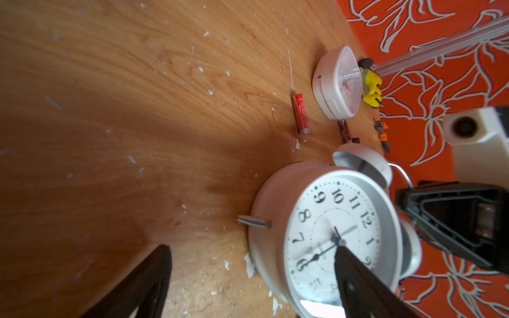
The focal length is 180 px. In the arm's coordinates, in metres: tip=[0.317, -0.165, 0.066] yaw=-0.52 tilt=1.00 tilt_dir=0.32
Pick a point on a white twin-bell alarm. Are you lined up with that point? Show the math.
White twin-bell alarm: pixel (317, 220)
Where the gripper would land if it went straight down: (208, 239)
Error right in the image ≈ 0.062 m
Error up in the image ≈ 0.010 m
Image right, in the arm's axes = (cos(yaw), sin(yaw)) = (cos(-0.52), sin(-0.52)) = (0.868, -0.497)
Image up, in the arm's axes = (-sin(yaw), cos(yaw)) = (0.497, 0.868)
Move = error right × image right + error up × image up = 0.062 × (0.868, -0.497) + 0.010 × (0.497, 0.868) = (0.059, -0.022) m
Target = tip + move = (0.317, -0.165) + (0.059, -0.022) = (0.376, -0.187) m
Length of the move = √(0.059² + (-0.022)²) = 0.063 m
Lined up (within 0.02 m)? 0.063 ≥ 0.02, so no
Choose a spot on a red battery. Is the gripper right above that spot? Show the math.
Red battery: pixel (301, 114)
Where the gripper would land if it went straight down: (208, 239)
Error right in the image ≈ 0.117 m
Error up in the image ≈ 0.122 m
Image right, in the arm's axes = (cos(yaw), sin(yaw)) = (cos(-0.52), sin(-0.52)) = (0.868, -0.497)
Image up, in the arm's axes = (-sin(yaw), cos(yaw)) = (0.497, 0.868)
Move = error right × image right + error up × image up = 0.117 × (0.868, -0.497) + 0.122 × (0.497, 0.868) = (0.162, 0.048) m
Target = tip + move = (0.317, -0.165) + (0.162, 0.048) = (0.479, -0.117) m
Length of the move = √(0.162² + 0.048²) = 0.169 m
Lined up (within 0.02 m)? 0.169 ≥ 0.02, so no
